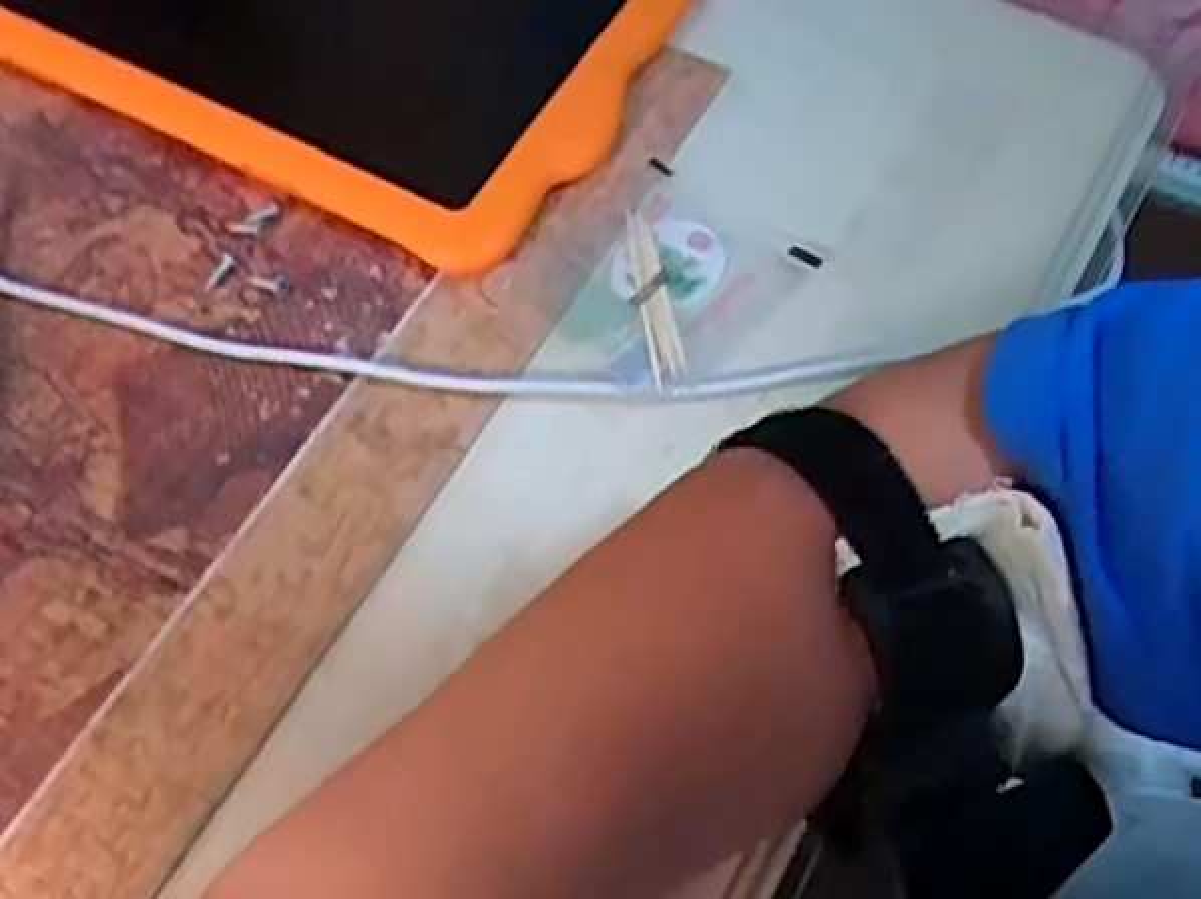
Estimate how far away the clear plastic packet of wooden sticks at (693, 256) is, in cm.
38.1
